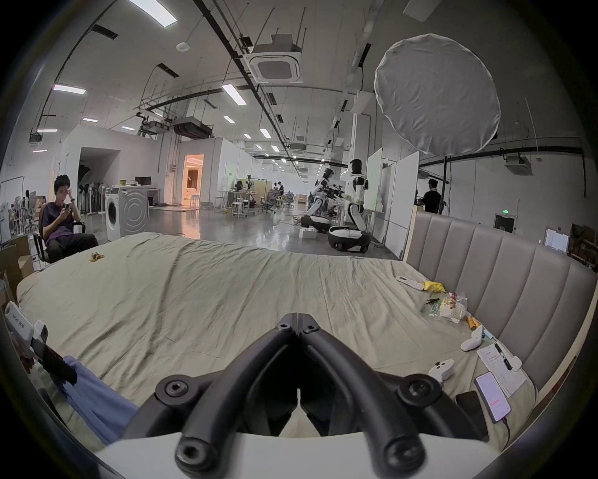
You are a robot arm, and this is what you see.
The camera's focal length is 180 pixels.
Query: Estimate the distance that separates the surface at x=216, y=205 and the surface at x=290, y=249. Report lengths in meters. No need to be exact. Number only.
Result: 4.8
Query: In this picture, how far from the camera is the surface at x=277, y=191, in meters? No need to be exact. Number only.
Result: 6.5
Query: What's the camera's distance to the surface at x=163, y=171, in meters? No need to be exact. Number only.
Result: 5.5
